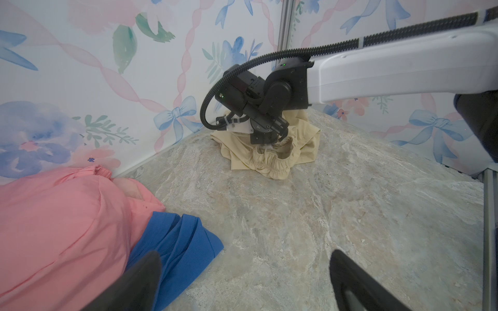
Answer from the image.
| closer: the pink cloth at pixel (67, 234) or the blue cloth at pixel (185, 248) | The pink cloth |
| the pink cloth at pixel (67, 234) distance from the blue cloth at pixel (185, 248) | 0.169 metres |
